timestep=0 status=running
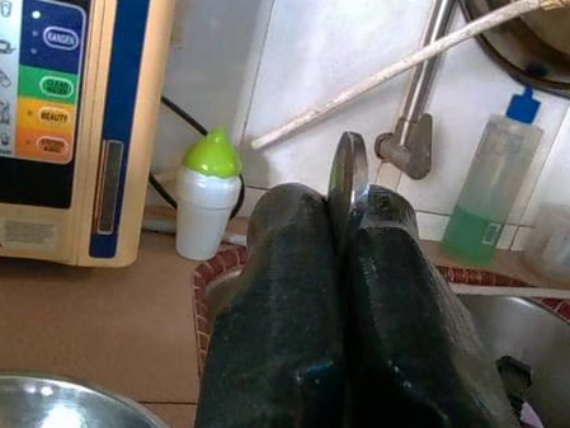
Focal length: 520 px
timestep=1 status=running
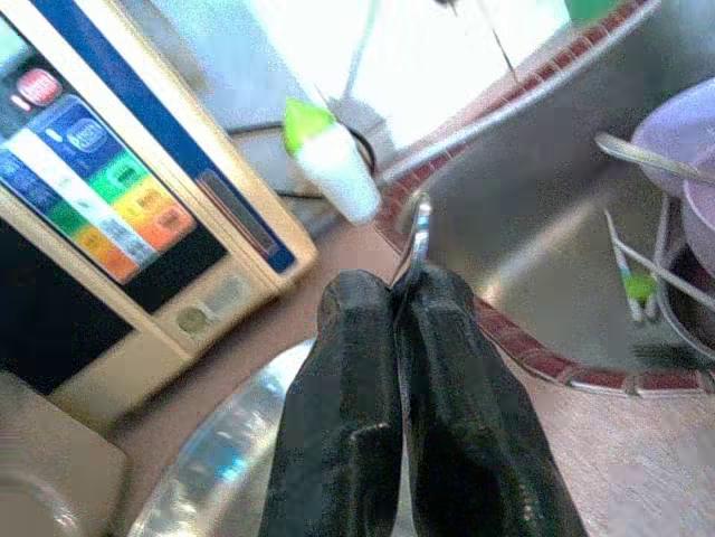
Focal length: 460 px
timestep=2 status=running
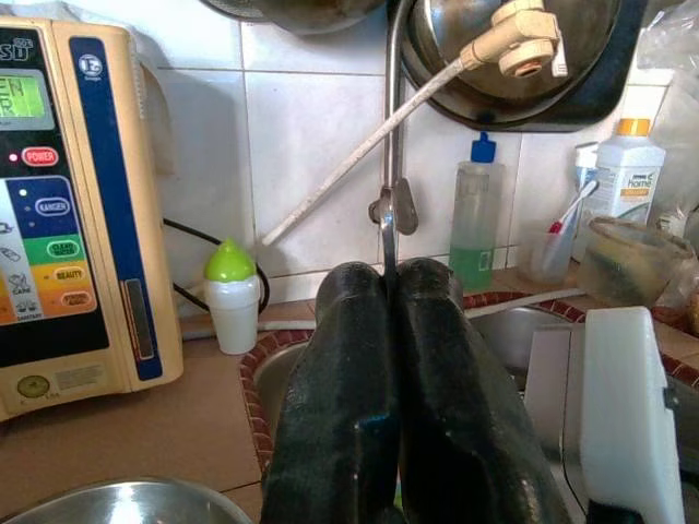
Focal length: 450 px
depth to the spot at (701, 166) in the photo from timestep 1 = 28.3 centimeters
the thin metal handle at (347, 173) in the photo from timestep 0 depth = 8.3 centimeters
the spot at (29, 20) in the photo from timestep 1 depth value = 24.5 centimeters
